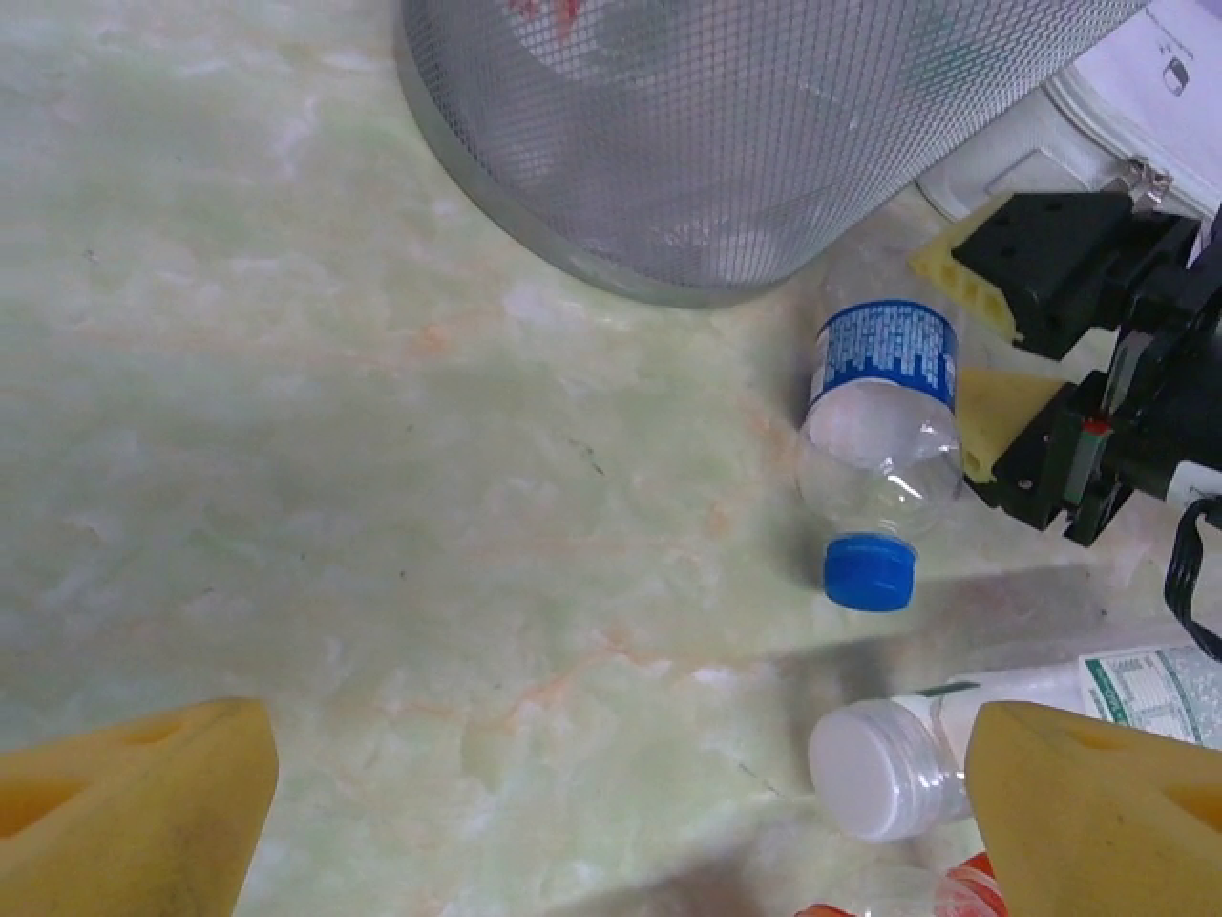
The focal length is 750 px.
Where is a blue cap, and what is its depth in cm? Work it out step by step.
Location: (867, 568)
Edge pixels: (825, 567), (913, 578)
Apparent size = sqrt((913 - 825)^2 + (578 - 567)^2) = 89 px
Actual size ≈ 3.0 cm
Distance from the camera = focal length * actual size / apparent size = 750 * 3.0 / 89 = 25.3 cm
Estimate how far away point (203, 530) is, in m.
0.203
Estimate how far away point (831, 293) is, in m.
0.363
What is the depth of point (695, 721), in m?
0.247
